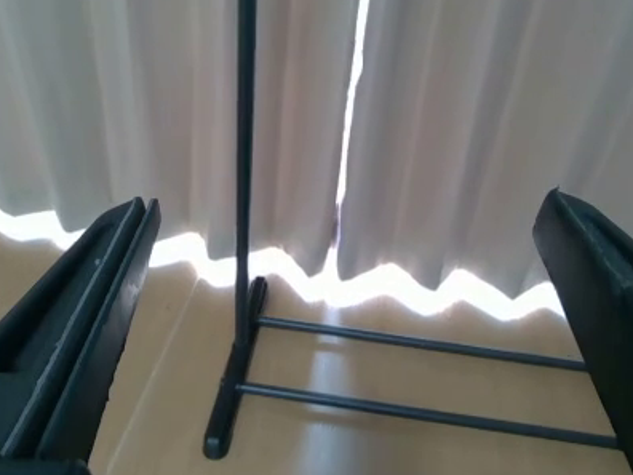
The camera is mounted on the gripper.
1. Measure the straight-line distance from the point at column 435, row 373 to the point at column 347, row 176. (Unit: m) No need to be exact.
0.41 metres
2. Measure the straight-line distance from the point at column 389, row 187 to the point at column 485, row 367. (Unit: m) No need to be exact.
0.39 metres
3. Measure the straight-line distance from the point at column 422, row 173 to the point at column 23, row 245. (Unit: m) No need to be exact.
0.90 metres
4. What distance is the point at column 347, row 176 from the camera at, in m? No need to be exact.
1.02 metres
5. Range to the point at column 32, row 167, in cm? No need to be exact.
117 centimetres
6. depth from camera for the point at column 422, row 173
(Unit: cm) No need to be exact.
102 centimetres
